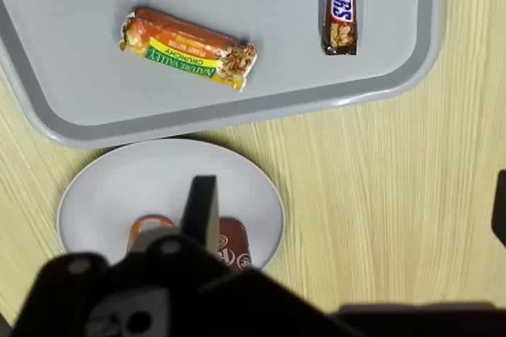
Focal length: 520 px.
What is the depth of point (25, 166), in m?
0.557
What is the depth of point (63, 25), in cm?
47.3
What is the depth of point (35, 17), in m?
0.467
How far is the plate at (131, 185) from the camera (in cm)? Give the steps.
Real size: about 24.8 cm
Opposite edges: (61, 199), (281, 204)
Size in the image = sqrt((281 - 61)^2 + (204 - 199)^2) = 220 px
Distance from the camera = focal length * real size / size in the image = 520 * 24.8 / 220 = 58.6 cm
